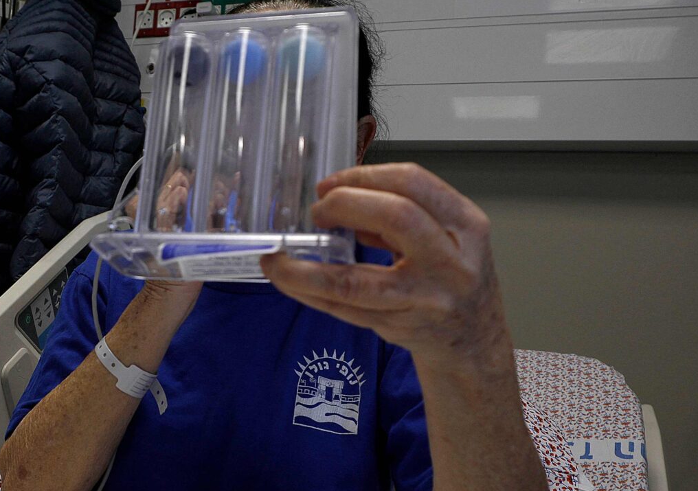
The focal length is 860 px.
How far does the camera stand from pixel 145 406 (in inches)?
36.4

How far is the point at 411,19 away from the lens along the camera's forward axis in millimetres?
2102

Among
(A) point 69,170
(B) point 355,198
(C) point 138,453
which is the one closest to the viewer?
(B) point 355,198

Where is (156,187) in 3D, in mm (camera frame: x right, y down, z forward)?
(-138, -41, 608)

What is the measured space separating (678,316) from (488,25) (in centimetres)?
78

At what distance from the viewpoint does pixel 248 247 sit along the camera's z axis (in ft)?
1.70

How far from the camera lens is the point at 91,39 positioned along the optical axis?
82.0 inches

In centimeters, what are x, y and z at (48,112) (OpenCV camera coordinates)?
(-70, -31, 195)

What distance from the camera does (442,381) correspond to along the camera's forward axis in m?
0.61

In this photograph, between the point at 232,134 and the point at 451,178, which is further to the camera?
the point at 451,178

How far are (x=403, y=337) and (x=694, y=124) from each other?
61.6 inches

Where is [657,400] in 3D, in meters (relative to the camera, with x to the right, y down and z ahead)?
(0.69, 0.35, 2.01)

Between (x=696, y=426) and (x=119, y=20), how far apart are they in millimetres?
1797

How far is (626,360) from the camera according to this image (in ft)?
6.70

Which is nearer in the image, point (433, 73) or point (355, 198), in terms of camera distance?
point (355, 198)

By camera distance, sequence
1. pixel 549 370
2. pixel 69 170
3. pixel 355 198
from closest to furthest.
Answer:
pixel 355 198 < pixel 549 370 < pixel 69 170

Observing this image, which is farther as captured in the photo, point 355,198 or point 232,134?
point 232,134

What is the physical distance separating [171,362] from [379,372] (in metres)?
0.24

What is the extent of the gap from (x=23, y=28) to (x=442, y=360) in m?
1.75

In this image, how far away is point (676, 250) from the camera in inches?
79.7

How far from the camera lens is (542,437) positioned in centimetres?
125

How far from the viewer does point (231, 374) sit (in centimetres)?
95

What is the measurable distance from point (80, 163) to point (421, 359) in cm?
163
